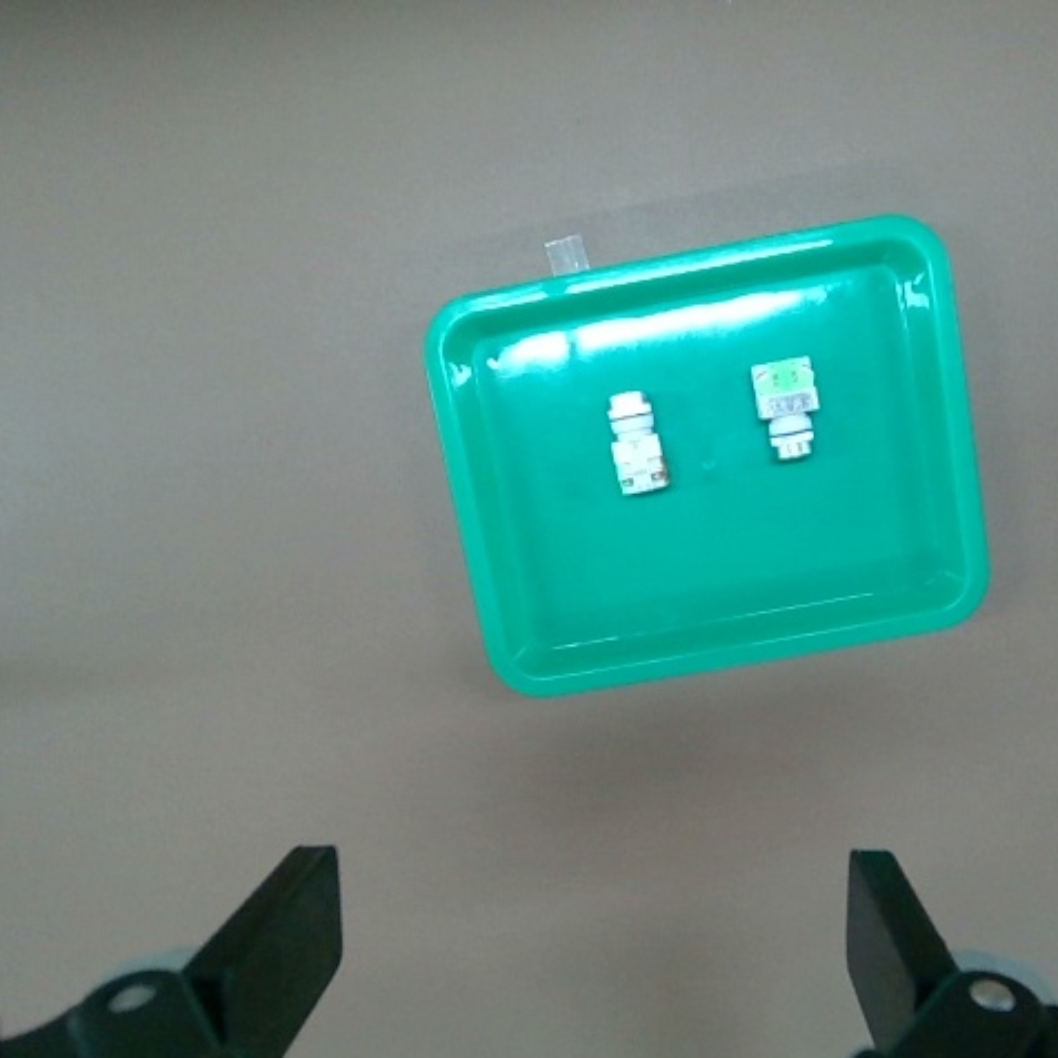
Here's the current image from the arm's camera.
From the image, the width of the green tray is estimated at 12.9 inches.
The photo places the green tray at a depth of 23.0 inches.
